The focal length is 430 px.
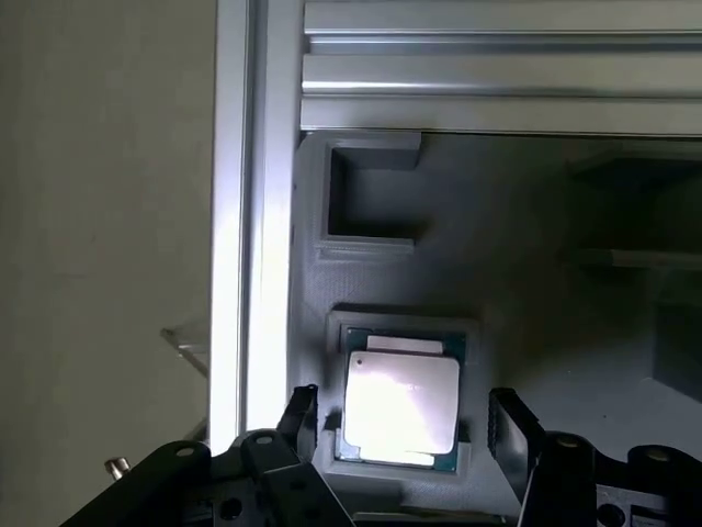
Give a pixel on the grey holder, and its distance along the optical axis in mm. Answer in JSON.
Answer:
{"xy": [471, 371], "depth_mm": 171}

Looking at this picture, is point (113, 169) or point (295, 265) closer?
point (295, 265)

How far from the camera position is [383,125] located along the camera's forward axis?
0.175 metres

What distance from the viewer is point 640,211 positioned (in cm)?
16.2

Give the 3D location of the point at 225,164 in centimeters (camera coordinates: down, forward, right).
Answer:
(-4.4, 18.0, -5.2)

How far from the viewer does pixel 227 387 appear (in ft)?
0.611

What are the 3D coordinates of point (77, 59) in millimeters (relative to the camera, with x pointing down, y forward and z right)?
(-502, 1029, -658)

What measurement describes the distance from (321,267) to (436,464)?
0.088m

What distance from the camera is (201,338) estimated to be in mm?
1024

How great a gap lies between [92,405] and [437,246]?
1175mm

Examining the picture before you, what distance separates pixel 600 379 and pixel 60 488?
1.352 meters

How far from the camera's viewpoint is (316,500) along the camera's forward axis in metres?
0.076

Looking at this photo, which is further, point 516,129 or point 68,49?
point 68,49

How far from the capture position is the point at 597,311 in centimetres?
16.5

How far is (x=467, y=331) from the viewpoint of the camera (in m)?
0.163

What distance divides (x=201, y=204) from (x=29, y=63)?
55.8 cm

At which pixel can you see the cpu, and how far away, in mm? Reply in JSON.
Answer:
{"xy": [400, 403], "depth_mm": 160}

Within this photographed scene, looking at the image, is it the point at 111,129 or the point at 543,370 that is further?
the point at 111,129

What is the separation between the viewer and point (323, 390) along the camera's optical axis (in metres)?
0.177
